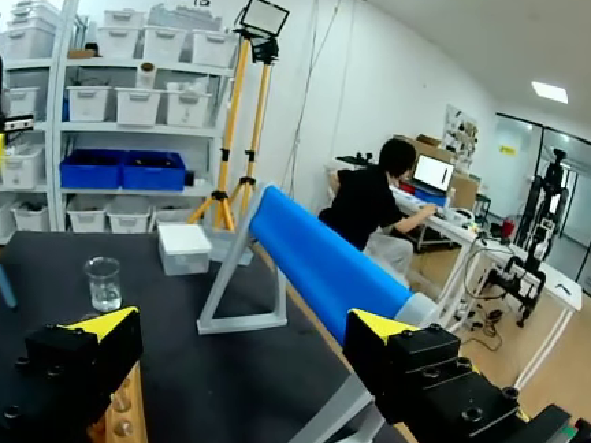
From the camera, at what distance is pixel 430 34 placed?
9.153ft

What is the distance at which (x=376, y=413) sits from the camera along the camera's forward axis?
0.853 feet

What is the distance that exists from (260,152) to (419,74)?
2370mm

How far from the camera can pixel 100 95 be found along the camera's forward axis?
1.340m

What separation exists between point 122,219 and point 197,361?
5.471 ft

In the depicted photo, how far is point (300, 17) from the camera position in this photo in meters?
2.202

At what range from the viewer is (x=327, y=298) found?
24.3cm

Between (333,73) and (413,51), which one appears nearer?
(333,73)

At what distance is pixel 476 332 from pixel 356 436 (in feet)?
7.038

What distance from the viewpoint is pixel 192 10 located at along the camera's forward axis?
174.9 centimetres

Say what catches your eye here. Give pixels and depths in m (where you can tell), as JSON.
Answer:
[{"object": "glass beaker", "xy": [103, 283]}, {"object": "white tip box", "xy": [185, 248], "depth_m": 0.581}]

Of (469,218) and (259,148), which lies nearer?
(469,218)

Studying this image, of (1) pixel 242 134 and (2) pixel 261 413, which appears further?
(1) pixel 242 134

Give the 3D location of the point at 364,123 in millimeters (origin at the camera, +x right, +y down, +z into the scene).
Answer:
(786, -1054, 2992)

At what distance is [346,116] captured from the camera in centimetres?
285.0

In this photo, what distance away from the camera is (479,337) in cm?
179.0

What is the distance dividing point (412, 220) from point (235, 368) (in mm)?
1445

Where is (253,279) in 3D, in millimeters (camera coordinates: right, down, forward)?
(-92, 132, 640)
